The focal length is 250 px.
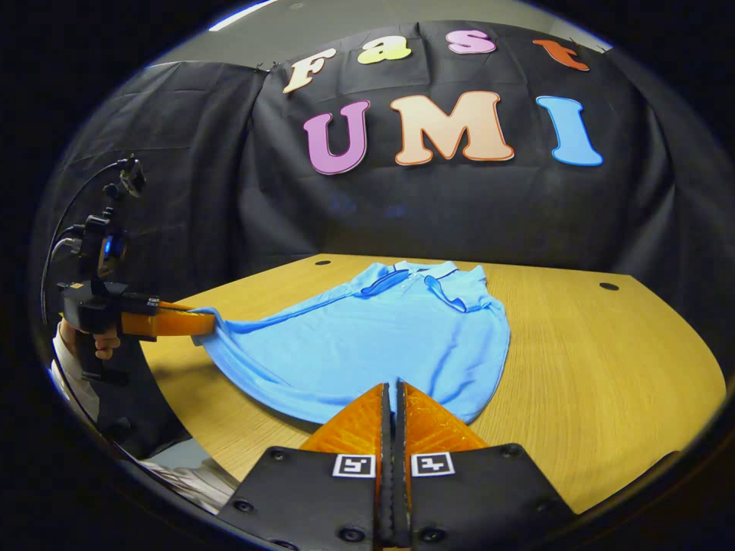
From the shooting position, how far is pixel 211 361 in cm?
27.7

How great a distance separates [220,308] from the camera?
47.6 cm

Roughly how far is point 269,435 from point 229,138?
47.07 inches

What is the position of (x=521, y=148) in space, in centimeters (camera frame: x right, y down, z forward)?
(42.7, -42.4, 51.0)

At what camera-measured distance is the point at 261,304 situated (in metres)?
0.491

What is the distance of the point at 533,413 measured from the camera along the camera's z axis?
0.511 ft

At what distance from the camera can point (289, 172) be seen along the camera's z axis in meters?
0.887

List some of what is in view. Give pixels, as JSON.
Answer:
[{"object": "cable", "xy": [70, 229]}]

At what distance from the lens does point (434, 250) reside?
2.489 feet

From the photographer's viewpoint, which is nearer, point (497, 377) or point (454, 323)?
point (497, 377)

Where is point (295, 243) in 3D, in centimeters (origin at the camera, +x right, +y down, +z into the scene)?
(-30.5, -15.1, 99.0)

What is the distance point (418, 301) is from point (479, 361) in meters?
0.208

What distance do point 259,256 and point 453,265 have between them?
838 millimetres

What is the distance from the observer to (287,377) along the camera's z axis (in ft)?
0.856

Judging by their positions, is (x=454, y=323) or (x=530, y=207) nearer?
(x=454, y=323)

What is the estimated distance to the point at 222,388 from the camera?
0.741 ft

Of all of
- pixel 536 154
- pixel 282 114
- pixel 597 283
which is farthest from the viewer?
pixel 282 114

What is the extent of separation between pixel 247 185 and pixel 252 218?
0.588ft
